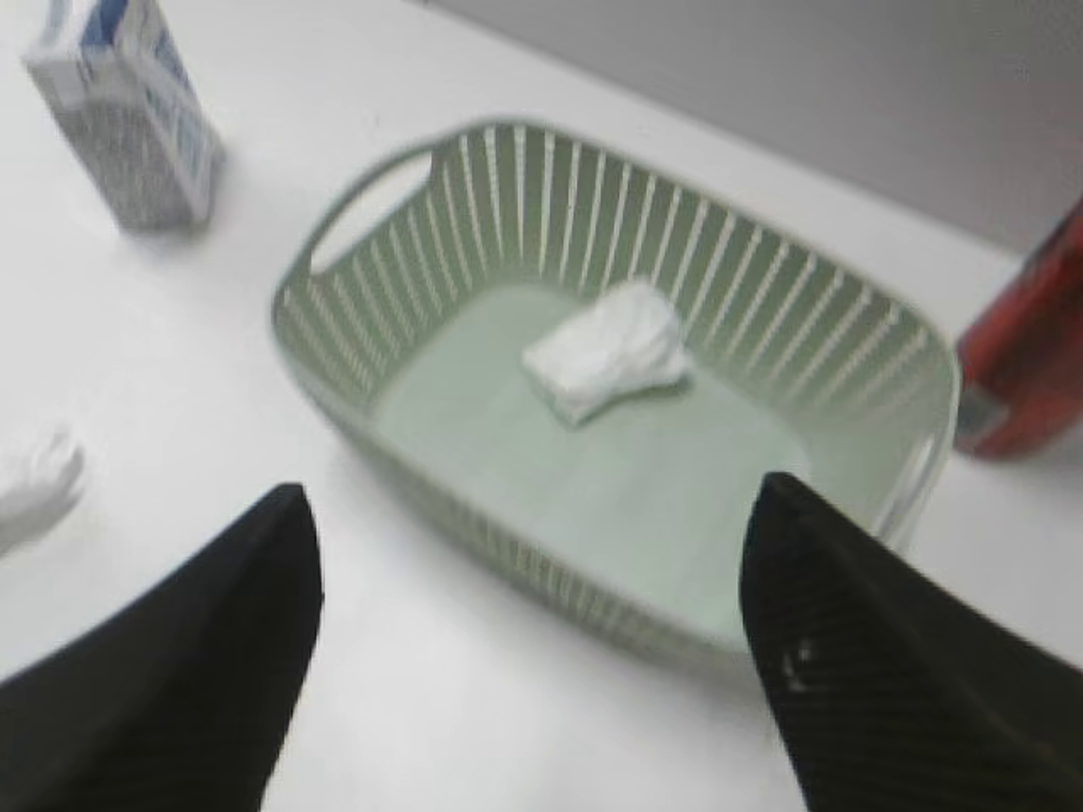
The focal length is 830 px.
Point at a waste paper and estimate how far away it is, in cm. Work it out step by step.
Position in the image: (606, 347)
Opposite edges: (550, 400), (677, 314)
Size in the image = sqrt((677 - 550)^2 + (400 - 314)^2) = 153 px
True size ≈ 6.3 cm
Distance = focal length * true size / size in the image = 830 * 6.3 / 153 = 34.2 cm
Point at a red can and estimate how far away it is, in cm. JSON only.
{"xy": [1028, 340], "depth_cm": 29.3}
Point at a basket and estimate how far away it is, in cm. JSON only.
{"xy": [882, 383], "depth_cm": 29.1}
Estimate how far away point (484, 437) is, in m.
0.329
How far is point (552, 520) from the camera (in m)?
0.312
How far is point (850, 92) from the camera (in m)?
0.370
